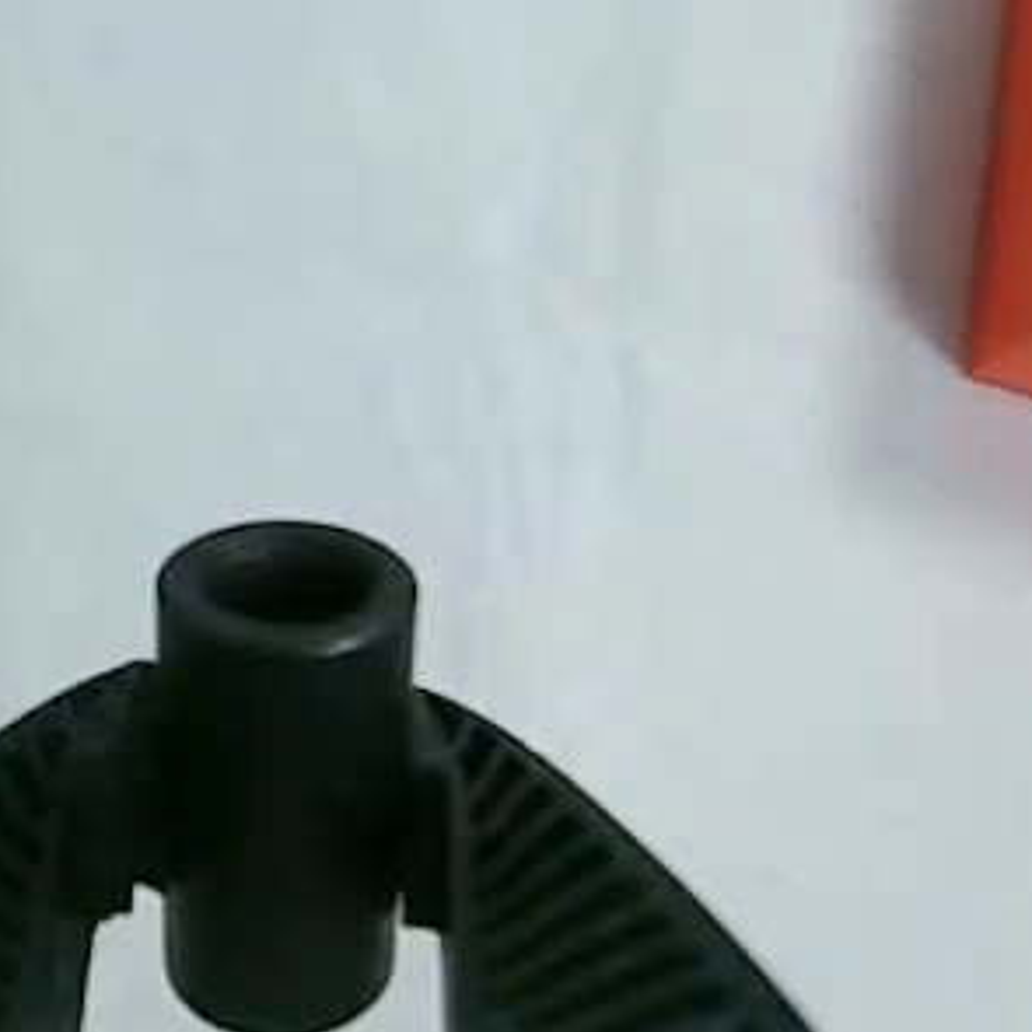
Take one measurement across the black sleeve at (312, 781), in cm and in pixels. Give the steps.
Real size: about 2.1 cm
Endpoints: (162, 781), (418, 781)
Apparent size = 418 - 162 = 256 px
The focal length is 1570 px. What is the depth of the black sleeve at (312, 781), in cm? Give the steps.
Distance = focal length * real size / apparent size = 1570 * 2.1 / 256 = 12.9 cm
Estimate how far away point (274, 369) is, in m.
0.245
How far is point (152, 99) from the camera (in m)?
0.249
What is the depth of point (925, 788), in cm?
25.3
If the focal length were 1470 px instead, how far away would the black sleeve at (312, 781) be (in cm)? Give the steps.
Distance = focal length * real size / apparent size = 1470 * 2.1 / 256 = 12.1 cm
